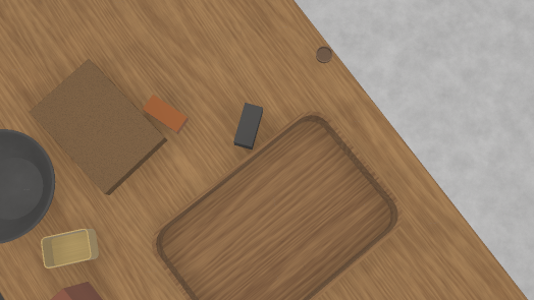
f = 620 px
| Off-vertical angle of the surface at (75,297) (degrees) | 1 |
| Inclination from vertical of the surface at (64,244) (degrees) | 90 |
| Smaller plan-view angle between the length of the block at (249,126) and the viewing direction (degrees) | 15 |
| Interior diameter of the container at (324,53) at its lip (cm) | 2.7 |
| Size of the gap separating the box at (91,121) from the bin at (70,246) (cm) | 6.3 |
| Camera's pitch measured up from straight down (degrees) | 7 |
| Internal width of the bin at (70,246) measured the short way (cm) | 4.7 |
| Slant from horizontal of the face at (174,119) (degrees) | 0 |
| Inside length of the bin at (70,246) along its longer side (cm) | 7.4 |
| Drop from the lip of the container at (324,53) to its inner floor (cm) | 0.9 |
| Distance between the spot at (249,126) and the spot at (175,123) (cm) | 13.0 |
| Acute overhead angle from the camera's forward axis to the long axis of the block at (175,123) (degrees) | 57 |
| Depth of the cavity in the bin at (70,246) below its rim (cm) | 4.6 |
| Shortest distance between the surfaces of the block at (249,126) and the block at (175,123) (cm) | 9.2 |
